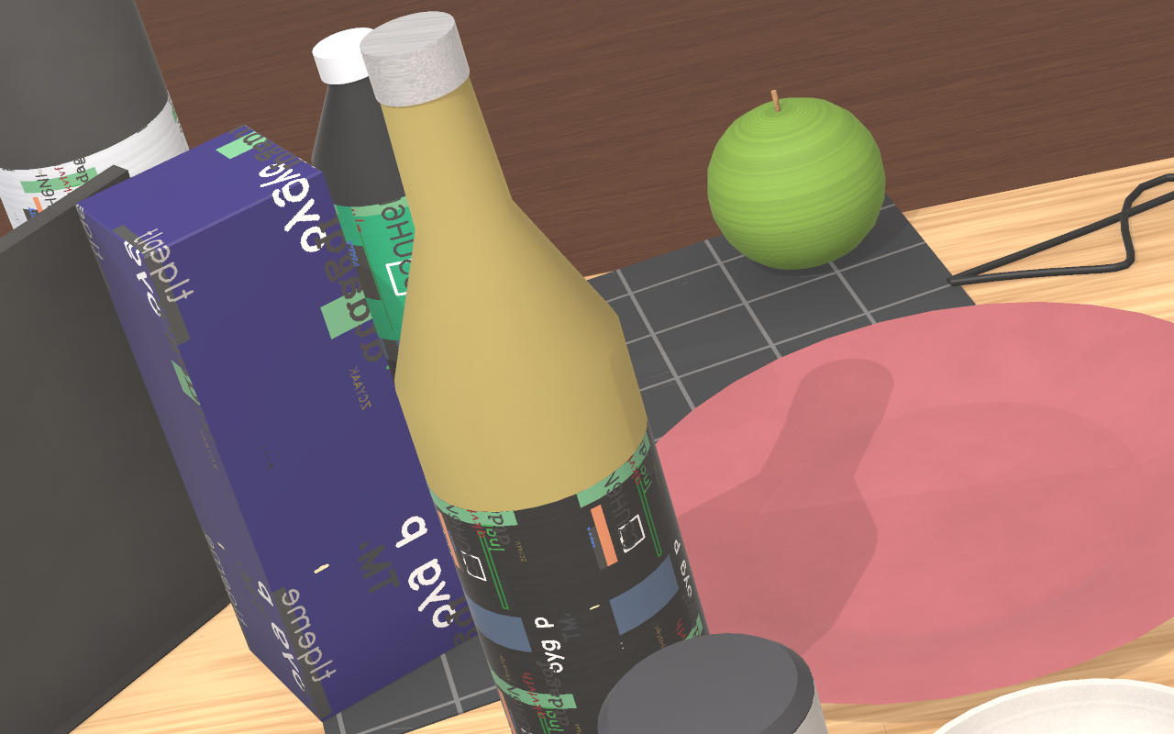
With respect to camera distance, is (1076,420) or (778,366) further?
(778,366)

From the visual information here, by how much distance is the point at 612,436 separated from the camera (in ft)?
2.813

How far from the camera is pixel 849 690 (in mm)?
952

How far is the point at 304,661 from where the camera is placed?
1032 millimetres

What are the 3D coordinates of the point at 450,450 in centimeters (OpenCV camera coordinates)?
(-4.3, 2.7, 85.2)

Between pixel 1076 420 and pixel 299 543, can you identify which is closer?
pixel 299 543

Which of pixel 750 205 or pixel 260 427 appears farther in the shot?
pixel 750 205

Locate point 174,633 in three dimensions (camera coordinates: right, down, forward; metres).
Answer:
(-0.171, 0.111, 1.116)

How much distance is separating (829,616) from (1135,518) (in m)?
0.122

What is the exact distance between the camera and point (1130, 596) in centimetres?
96.4

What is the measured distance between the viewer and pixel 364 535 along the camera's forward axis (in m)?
1.027

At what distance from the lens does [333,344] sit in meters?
0.993

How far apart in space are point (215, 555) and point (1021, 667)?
0.330 metres

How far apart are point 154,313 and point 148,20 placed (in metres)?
3.319

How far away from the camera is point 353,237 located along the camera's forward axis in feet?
4.003

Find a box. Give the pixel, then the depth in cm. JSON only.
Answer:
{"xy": [281, 415], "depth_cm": 99.2}

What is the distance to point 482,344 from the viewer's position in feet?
2.742

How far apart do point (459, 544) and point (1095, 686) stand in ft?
0.706
